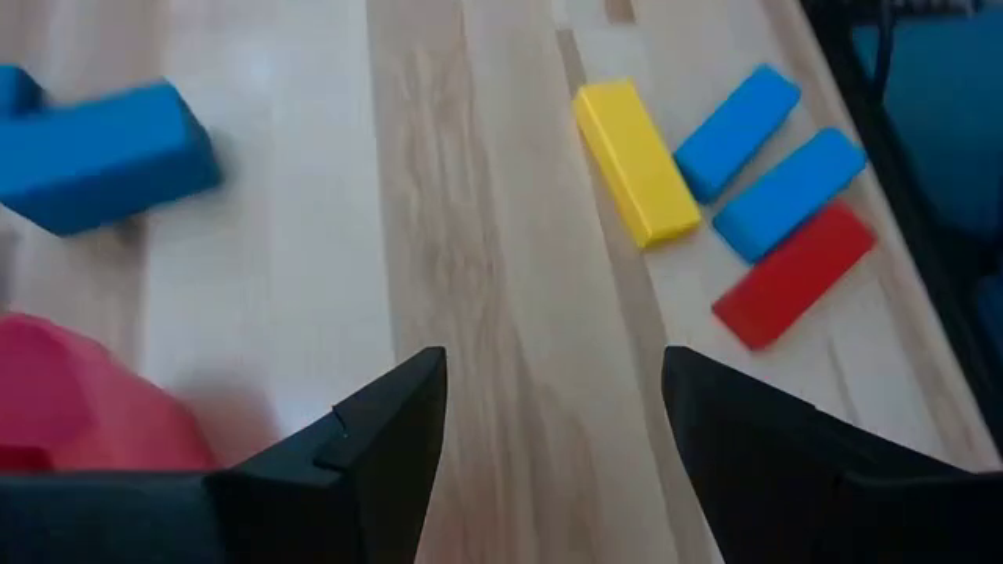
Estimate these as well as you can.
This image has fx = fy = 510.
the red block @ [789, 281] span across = 0.9 inches
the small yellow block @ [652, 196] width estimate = 1.1 inches
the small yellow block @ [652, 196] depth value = 8.0 inches
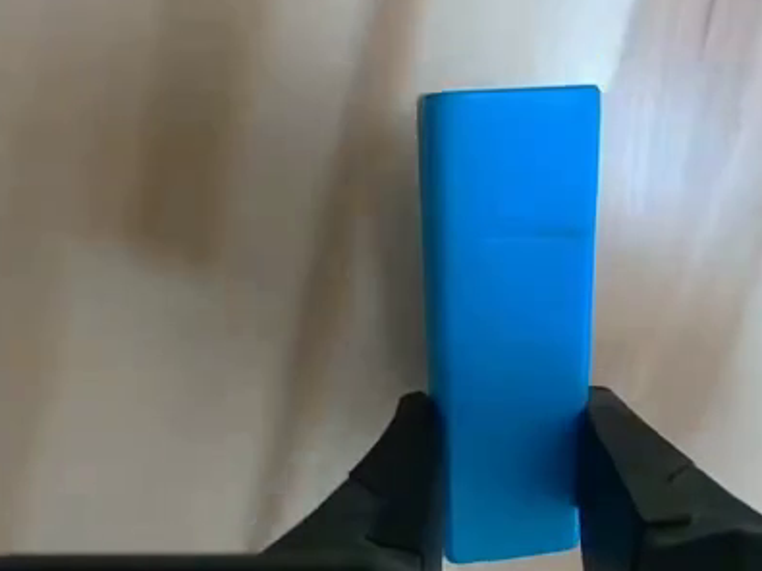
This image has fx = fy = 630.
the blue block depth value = 3.3 inches
